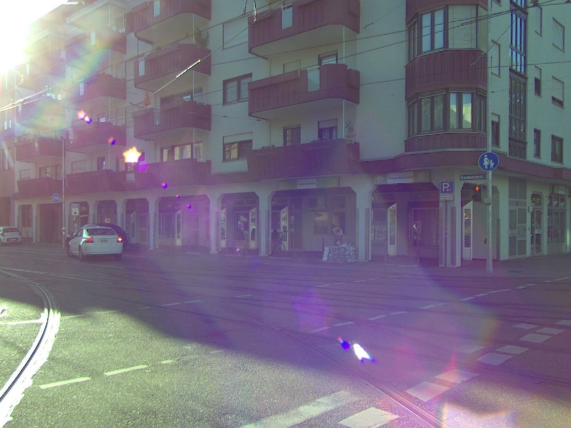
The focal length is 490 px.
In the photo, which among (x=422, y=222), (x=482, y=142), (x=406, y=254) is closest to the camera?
(x=482, y=142)

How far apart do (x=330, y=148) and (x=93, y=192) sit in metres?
17.9

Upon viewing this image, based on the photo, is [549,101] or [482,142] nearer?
[482,142]

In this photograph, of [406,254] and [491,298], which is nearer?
[491,298]

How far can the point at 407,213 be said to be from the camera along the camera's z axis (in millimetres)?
23449

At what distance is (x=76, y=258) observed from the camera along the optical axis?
2130 cm

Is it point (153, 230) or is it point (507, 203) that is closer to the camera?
point (507, 203)

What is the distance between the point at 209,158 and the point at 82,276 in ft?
39.8

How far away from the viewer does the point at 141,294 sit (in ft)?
33.6

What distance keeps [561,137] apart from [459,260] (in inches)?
523

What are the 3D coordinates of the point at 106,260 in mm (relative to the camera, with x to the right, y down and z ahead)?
(-7866, 1948, 20703)

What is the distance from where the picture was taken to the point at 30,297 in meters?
9.65

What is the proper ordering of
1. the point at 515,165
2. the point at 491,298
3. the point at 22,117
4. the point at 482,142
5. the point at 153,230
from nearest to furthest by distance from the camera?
the point at 491,298
the point at 482,142
the point at 515,165
the point at 153,230
the point at 22,117

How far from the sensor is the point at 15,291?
1050cm

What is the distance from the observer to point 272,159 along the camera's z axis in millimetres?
21113

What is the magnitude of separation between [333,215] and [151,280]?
1713cm

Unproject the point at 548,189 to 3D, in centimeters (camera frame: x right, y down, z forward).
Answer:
(1226, -110, 2540)

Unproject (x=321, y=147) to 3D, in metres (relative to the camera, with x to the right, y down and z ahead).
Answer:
(1.33, -2.52, 19.70)

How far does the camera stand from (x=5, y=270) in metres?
16.0

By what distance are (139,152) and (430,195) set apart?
18.6 meters

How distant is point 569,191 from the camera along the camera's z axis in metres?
27.2

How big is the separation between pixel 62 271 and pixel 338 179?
37.2 ft

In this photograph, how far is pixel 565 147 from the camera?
27.5m
